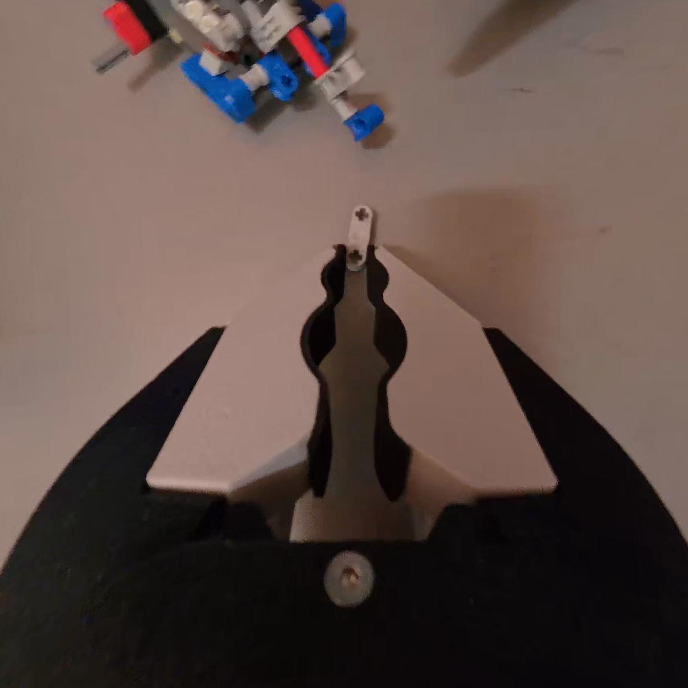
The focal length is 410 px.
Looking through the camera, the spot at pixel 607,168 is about fifteen centimetres away.
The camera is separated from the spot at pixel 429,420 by eight centimetres.
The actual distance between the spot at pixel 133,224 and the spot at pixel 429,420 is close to fourteen centimetres.
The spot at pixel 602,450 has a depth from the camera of seven centimetres.
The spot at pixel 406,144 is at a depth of sixteen centimetres.
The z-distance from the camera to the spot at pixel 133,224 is sixteen centimetres.
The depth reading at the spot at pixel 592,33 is fifteen centimetres.
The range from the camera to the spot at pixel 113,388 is sixteen centimetres.
